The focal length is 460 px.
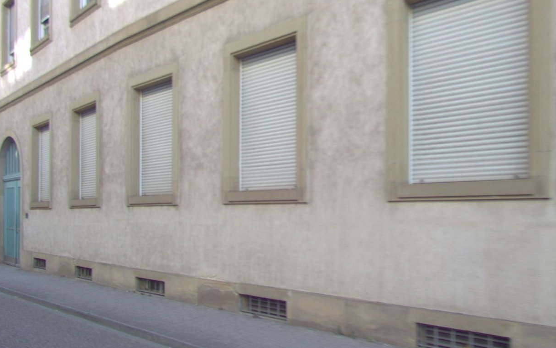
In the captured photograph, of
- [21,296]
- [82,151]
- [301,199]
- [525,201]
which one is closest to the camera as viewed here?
[525,201]

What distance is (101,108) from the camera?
32.6ft

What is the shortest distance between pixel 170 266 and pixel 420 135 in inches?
193

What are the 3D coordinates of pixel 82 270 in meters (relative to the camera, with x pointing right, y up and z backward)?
(-4.51, -2.20, -10.89)

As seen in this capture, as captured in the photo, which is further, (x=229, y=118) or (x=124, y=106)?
(x=124, y=106)

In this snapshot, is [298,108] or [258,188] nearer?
[298,108]

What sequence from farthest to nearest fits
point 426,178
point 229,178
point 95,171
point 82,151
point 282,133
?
1. point 82,151
2. point 95,171
3. point 229,178
4. point 282,133
5. point 426,178

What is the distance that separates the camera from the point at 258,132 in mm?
6862

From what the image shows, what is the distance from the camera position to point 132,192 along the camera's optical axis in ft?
29.5

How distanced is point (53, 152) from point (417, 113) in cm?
997

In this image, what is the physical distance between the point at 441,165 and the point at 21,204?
12.7m

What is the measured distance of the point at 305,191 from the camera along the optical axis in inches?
232

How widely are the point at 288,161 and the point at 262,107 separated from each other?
3.19 ft

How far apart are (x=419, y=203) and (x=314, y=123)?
5.82 feet

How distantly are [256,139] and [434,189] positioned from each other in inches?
120

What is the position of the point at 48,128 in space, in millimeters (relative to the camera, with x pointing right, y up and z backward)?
(-6146, 1173, -12951)

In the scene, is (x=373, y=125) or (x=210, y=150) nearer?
(x=373, y=125)

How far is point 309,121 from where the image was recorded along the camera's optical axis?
233 inches

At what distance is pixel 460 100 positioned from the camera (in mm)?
4736

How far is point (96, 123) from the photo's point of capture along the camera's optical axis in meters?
10.1

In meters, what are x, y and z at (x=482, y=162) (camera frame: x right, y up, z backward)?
(2.12, 0.11, -4.57)

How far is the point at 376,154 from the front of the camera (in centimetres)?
520

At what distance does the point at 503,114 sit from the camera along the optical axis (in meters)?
4.43
